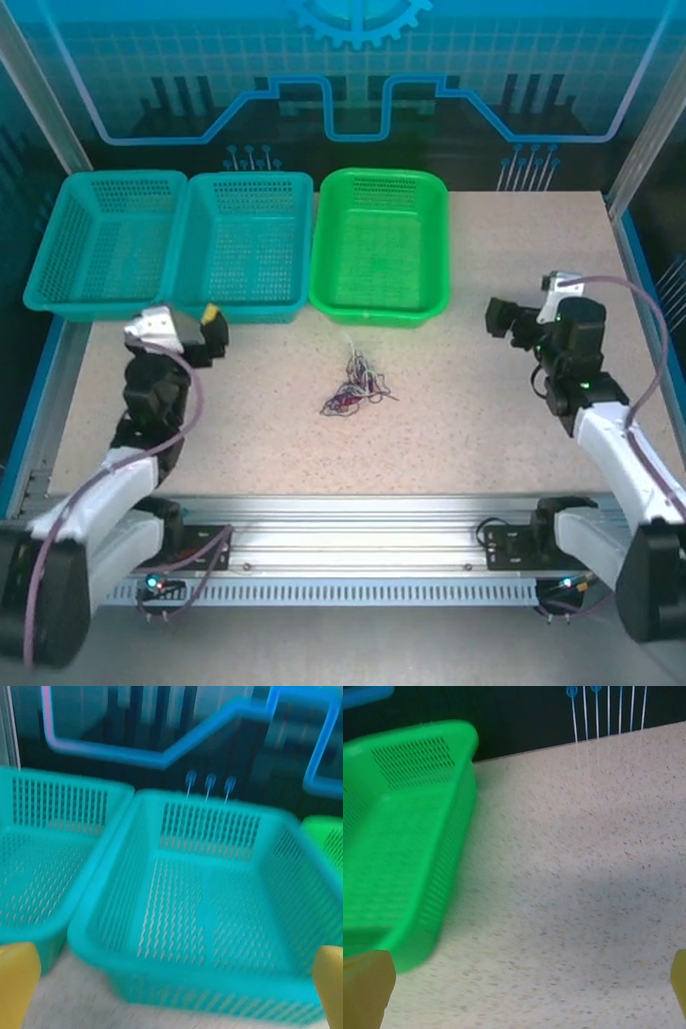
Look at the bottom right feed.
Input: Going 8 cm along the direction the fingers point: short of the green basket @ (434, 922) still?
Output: Yes
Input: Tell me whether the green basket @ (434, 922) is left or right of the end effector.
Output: Left
